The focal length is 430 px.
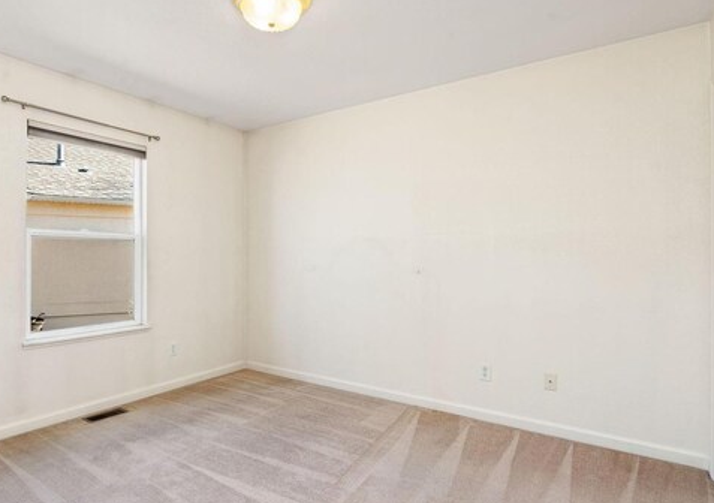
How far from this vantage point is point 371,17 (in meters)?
2.46

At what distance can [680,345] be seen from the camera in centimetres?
264

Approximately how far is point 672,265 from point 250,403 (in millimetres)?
3019

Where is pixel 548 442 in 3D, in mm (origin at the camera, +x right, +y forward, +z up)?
(1223, 2830, -1241)

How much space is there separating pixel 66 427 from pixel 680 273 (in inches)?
159

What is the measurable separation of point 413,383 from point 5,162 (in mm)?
3344

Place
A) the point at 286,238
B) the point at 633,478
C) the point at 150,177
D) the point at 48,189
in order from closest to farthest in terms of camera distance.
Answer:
the point at 633,478
the point at 48,189
the point at 150,177
the point at 286,238

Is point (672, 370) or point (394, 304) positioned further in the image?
point (394, 304)

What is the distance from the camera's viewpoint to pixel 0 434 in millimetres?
2492

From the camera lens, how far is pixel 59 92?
115 inches

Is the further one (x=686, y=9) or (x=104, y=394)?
(x=104, y=394)

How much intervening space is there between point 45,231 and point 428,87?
10.0 feet

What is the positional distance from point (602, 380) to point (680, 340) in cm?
47

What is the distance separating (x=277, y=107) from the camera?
12.5ft

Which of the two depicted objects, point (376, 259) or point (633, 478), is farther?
point (376, 259)

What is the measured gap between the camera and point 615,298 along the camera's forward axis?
9.20 ft

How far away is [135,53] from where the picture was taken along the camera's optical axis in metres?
2.73

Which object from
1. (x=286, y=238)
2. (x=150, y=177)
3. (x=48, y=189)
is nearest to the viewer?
(x=48, y=189)

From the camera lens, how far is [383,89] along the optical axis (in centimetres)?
348

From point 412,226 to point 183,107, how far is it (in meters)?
2.27

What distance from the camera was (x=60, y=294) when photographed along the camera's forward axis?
3.05m

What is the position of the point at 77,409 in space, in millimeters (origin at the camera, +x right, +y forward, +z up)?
(-2099, 2938, -1182)

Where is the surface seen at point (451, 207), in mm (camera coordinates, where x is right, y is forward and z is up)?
(703, 3378, 330)
